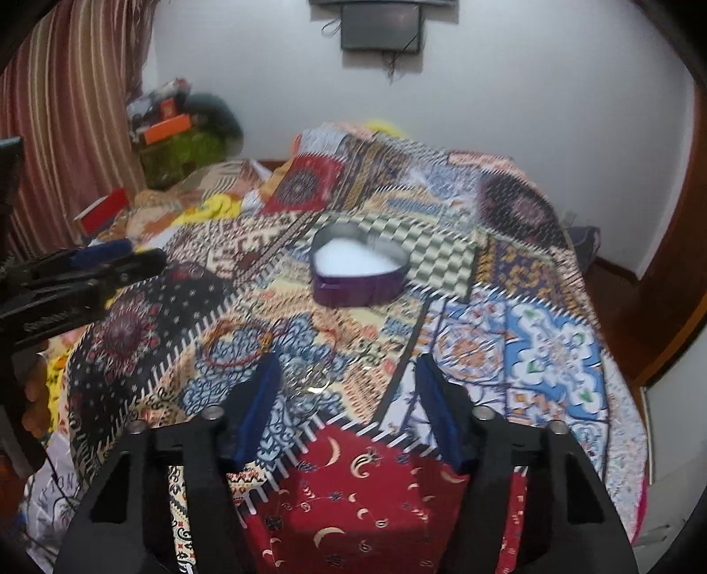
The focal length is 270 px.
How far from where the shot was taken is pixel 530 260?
1.041 feet

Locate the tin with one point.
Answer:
(358,272)

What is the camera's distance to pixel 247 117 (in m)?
1.384

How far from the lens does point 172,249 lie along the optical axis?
35.3 centimetres

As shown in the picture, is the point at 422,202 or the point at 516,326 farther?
the point at 422,202

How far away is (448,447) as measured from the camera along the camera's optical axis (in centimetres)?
6.9

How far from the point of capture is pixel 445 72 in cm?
94.0

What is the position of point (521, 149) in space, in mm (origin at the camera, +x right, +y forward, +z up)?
(931, 1069, 748)

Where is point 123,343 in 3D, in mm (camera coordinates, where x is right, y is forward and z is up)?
(-219, 201, -51)

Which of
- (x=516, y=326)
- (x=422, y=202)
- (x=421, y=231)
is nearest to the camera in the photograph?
(x=516, y=326)

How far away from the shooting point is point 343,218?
0.337m

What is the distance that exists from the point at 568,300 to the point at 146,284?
51.0cm

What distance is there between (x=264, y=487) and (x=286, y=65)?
5.624 feet

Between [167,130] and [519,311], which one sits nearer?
[519,311]

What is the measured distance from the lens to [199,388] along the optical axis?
18.0 cm

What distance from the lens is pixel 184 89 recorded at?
3.602 feet

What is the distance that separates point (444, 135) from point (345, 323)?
137.7cm

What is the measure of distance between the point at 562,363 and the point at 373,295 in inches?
7.91
